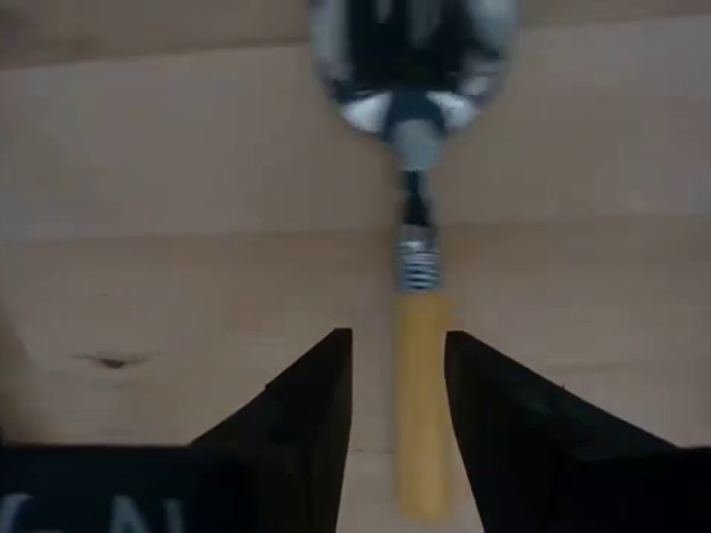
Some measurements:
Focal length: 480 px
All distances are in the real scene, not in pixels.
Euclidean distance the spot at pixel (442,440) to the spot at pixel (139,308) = 4.5 inches
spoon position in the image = (419,282)
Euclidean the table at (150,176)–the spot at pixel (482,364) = 4.3 inches
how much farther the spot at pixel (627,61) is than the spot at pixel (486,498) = 1.5 inches
